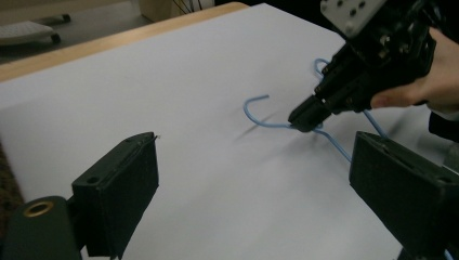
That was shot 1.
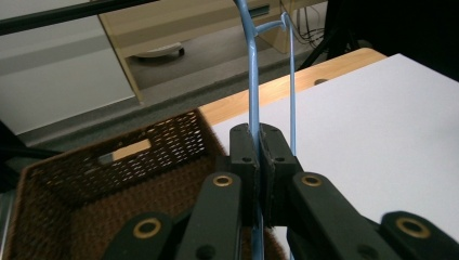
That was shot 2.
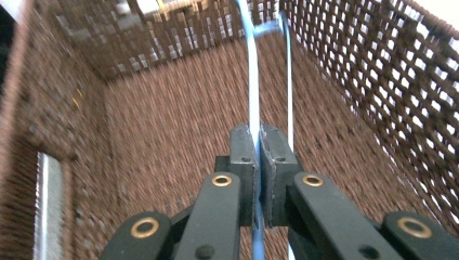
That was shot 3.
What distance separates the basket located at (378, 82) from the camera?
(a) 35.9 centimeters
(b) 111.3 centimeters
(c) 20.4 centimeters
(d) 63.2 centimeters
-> (c)
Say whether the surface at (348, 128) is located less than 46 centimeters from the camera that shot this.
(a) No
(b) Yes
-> (b)
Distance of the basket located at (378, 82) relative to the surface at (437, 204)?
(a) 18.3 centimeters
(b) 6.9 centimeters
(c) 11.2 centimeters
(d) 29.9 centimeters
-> (c)
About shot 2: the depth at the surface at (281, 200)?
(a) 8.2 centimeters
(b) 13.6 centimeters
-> (a)
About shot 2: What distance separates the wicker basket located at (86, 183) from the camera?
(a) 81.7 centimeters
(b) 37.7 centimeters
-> (b)
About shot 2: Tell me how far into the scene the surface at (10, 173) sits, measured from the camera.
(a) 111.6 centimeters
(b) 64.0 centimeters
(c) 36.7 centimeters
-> (a)
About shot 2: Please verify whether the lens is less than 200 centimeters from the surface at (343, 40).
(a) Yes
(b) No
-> (a)
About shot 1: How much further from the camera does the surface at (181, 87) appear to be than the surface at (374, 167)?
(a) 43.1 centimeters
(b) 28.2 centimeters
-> (b)
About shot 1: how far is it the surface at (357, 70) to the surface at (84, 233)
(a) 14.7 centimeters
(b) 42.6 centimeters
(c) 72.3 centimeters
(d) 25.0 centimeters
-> (d)
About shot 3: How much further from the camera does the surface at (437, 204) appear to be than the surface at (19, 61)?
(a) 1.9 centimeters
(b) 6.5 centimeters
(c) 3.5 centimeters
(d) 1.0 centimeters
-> (c)
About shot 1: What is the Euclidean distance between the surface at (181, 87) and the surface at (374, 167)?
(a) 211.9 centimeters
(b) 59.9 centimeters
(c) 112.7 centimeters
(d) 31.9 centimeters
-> (d)
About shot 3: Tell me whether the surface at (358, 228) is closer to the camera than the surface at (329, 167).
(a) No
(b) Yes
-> (b)
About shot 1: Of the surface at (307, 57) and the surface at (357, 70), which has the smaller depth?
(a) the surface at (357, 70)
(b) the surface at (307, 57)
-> (a)
